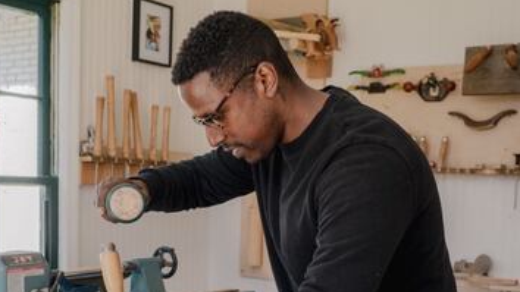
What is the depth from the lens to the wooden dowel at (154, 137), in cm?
430.1
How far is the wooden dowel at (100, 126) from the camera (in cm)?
400.4
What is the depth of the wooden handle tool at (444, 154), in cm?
397.7
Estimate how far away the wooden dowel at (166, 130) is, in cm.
437.5
